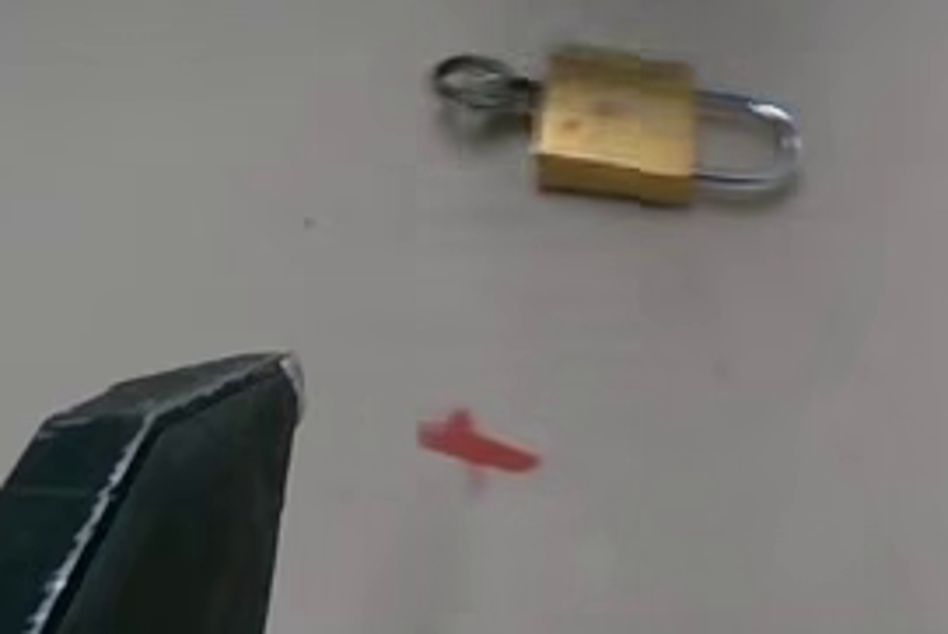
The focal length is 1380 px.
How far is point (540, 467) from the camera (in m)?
0.181
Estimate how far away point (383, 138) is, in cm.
20.5
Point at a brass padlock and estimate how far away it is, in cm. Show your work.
Position in the image: (613, 120)
Edges: (449, 103), (799, 148)
Size in the image = √((799 - 449)² + (148 - 103)²) = 353 px
Actual size ≈ 5.4 cm
Depth = focal length · actual size / size in the image = 1380 · 5.4 / 353 = 21.1 cm
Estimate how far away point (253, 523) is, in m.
0.091
